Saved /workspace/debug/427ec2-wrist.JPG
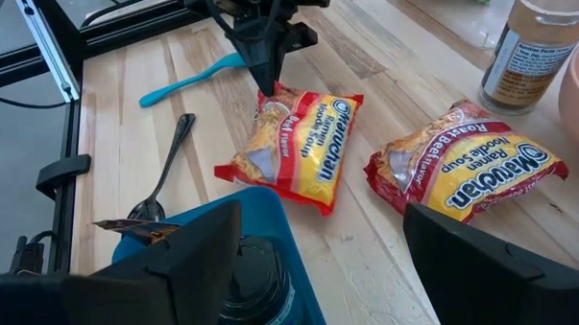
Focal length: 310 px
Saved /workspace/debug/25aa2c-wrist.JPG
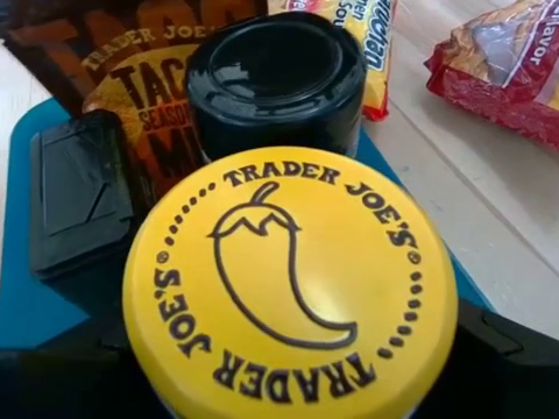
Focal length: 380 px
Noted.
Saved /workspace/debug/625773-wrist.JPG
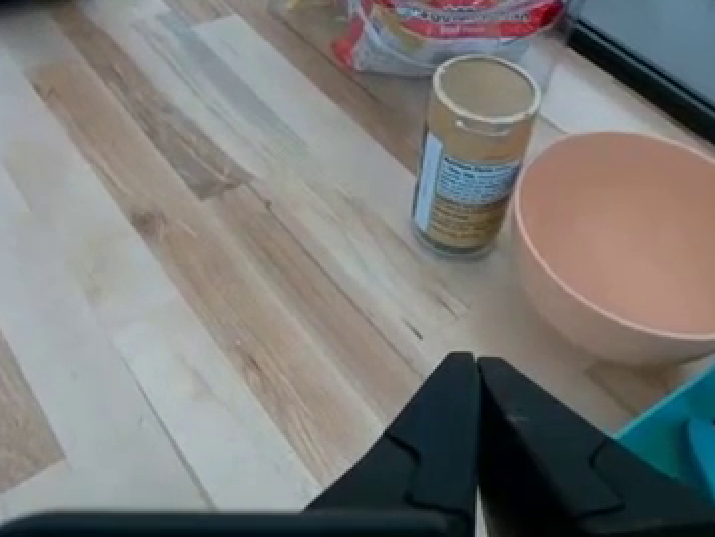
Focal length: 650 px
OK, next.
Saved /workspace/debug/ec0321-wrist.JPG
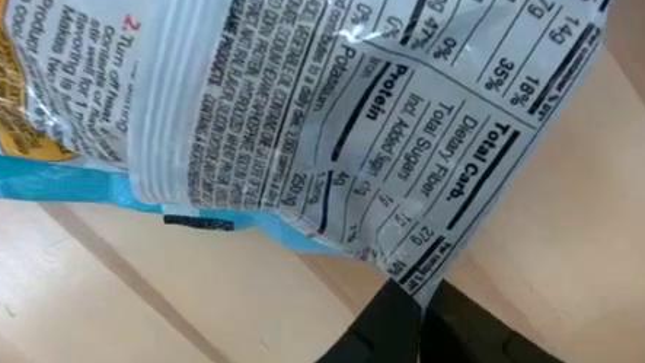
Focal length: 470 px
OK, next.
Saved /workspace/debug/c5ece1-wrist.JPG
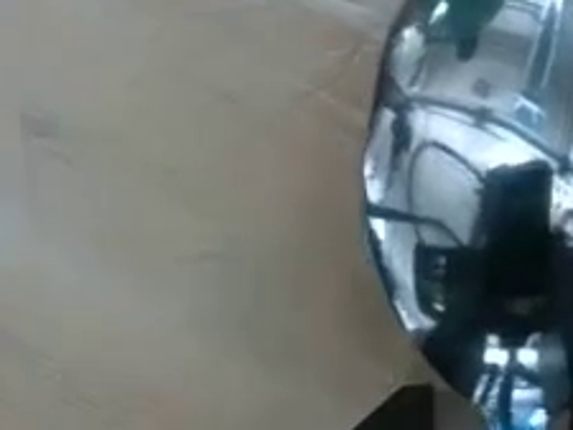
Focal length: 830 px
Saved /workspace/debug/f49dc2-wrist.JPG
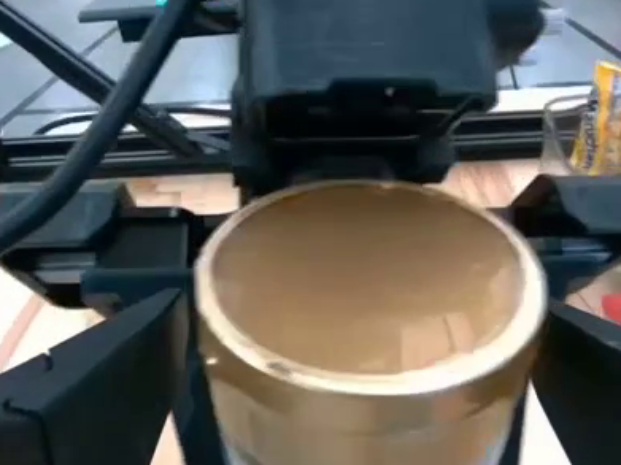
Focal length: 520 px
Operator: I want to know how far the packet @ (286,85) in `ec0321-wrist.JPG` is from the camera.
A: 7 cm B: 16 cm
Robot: A
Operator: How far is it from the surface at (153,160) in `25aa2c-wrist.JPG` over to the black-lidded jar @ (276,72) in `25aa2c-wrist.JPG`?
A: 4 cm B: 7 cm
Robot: B
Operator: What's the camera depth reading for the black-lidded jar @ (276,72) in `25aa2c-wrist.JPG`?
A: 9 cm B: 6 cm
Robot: A
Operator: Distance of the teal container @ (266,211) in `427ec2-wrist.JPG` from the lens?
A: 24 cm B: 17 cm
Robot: A
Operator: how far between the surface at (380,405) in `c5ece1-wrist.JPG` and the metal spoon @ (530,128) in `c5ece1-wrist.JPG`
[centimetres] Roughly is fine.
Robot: 4 cm
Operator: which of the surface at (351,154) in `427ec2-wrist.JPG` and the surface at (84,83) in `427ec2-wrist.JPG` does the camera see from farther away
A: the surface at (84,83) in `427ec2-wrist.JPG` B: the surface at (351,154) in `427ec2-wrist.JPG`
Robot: A
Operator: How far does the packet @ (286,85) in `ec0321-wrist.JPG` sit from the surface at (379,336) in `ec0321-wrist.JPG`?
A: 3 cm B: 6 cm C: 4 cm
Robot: C
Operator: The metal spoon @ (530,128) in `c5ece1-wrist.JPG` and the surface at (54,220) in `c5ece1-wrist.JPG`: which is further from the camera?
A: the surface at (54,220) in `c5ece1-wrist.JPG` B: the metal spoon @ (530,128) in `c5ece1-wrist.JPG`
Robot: A
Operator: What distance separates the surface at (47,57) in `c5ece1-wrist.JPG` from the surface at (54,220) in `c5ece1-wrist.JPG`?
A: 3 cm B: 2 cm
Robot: B
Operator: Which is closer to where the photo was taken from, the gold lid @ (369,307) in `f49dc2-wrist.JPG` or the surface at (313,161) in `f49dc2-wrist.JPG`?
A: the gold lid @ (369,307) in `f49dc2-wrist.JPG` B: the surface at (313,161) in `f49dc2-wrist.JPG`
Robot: A
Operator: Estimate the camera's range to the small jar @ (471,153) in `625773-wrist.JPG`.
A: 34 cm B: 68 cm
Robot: A
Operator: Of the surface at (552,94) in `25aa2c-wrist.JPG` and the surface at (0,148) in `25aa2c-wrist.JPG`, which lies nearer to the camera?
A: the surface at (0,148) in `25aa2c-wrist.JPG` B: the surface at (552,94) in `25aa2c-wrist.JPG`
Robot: B
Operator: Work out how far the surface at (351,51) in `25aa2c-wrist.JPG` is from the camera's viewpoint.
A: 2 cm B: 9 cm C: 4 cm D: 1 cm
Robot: B
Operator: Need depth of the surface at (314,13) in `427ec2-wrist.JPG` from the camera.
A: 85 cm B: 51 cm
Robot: B
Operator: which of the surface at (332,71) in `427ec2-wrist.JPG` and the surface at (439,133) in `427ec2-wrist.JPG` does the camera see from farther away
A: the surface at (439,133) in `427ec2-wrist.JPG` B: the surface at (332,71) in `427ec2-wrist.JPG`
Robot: B
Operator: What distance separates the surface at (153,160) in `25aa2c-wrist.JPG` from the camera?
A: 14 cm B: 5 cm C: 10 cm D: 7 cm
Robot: A
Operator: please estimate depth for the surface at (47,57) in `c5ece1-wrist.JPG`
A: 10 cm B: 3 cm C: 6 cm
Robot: A
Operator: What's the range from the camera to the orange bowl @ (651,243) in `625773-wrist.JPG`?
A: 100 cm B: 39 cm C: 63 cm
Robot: B
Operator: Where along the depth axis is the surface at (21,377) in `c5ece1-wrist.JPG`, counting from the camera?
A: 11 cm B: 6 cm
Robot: A
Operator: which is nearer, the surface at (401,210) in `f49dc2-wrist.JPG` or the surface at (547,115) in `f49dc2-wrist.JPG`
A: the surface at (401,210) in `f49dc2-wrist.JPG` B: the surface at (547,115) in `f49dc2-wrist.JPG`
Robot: A
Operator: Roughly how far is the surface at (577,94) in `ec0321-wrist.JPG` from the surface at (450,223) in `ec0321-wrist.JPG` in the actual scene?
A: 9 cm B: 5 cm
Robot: B
